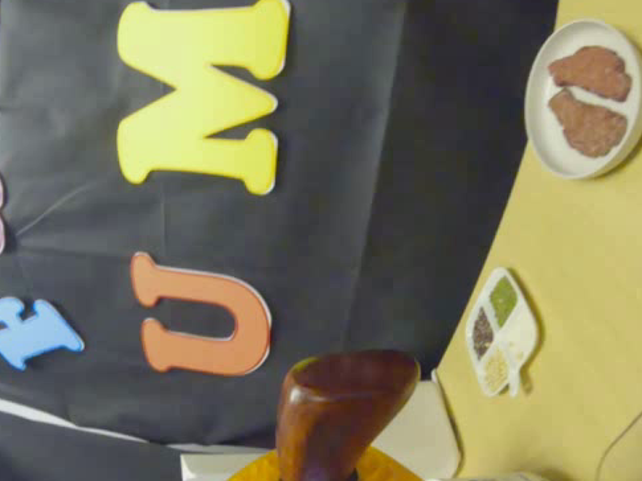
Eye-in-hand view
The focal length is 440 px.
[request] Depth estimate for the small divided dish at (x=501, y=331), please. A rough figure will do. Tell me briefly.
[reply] It's about 0.54 m away.
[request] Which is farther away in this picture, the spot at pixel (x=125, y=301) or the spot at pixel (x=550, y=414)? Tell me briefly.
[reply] The spot at pixel (x=125, y=301) is deeper.
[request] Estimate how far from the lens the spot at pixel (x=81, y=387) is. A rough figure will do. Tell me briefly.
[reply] It's 0.85 m away.
